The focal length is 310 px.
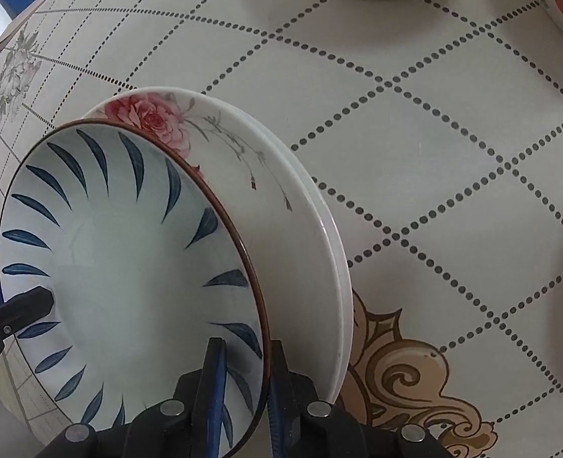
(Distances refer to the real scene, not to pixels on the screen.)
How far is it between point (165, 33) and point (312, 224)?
0.160 meters

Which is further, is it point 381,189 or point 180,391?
point 381,189

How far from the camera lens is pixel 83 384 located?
14.9 cm

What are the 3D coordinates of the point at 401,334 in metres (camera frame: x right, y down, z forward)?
(0.055, 0.046, 0.127)

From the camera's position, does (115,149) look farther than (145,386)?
No

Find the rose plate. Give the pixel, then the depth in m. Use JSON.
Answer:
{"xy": [245, 169], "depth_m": 0.121}

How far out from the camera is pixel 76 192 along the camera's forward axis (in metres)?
0.139

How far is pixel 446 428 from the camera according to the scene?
118 millimetres

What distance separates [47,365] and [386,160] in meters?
0.229

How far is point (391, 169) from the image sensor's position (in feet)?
0.409

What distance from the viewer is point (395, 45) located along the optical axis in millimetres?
118

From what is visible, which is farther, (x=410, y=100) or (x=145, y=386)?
(x=145, y=386)

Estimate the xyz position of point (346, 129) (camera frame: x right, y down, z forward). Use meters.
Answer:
(0.029, -0.044, 0.130)

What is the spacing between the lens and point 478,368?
0.113 meters

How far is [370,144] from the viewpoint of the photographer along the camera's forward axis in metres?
0.127

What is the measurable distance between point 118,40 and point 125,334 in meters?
0.203

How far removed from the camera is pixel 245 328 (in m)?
0.120

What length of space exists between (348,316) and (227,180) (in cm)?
7.2
